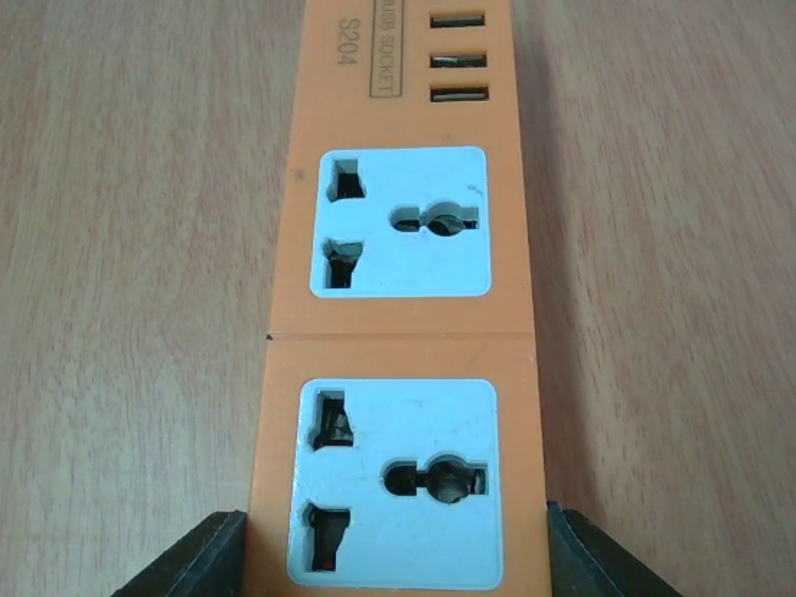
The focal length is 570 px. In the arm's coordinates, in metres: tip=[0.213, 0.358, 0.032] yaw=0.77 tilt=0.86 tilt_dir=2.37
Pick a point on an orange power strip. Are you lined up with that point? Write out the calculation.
Orange power strip: pixel (398, 570)
Spot straight below the gripper: (393, 542)
Offset right in the picture ≈ 0.001 m
Offset up in the picture ≈ -0.004 m
Picture right, in the arm's axes = (cos(yaw), sin(yaw)) = (cos(0.77), sin(0.77)) = (0.718, 0.696)
Picture up, in the arm's axes = (-sin(yaw), cos(yaw)) = (-0.696, 0.718)
Move = offset right · picture right + offset up · picture up = 0.001 · (0.718, 0.696) + (-0.004) · (-0.696, 0.718) = (0.004, -0.002) m
Goal = tip + move = (0.213, 0.358) + (0.004, -0.002) = (0.217, 0.356) m
Length of the move = √(0.004² + (-0.002)²) = 0.004 m
Lined up (within 0.02 m)? 0.004 < 0.02, so yes
